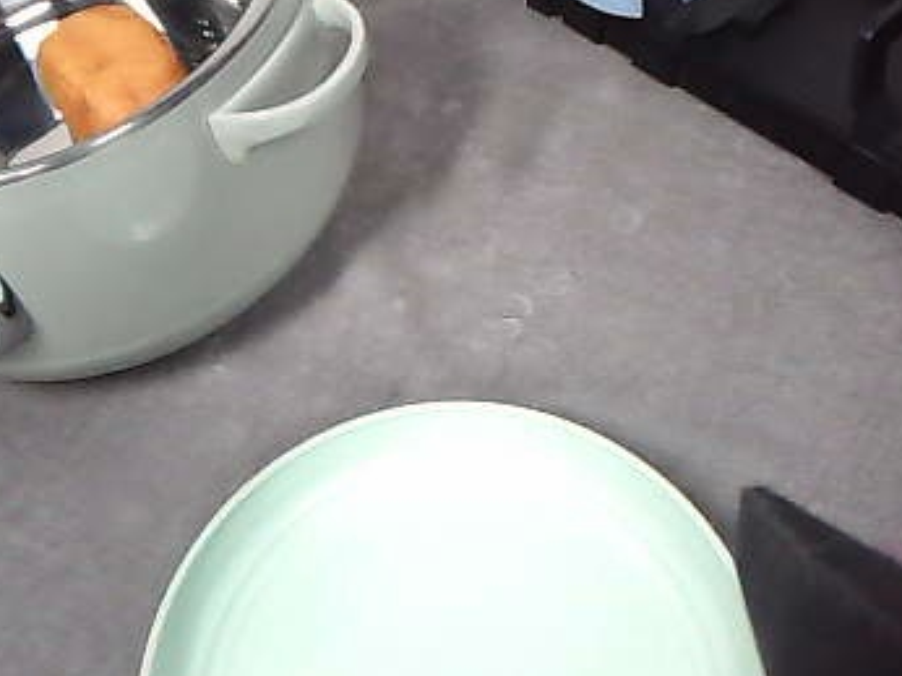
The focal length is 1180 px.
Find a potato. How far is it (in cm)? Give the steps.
Location: (110, 69)
Edge pixels: (50, 100), (156, 29)
Span in pixels = √((156 - 50)² + (100 - 29)²) = 128 px
Actual span ≈ 5.3 cm
Distance from the camera = focal length × actual span / span in pixels = 1180 × 5.3 / 128 = 48.9 cm
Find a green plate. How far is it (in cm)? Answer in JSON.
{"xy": [460, 656], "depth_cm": 38.9}
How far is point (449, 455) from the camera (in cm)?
42.8
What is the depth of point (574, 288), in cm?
48.1
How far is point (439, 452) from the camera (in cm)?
42.9
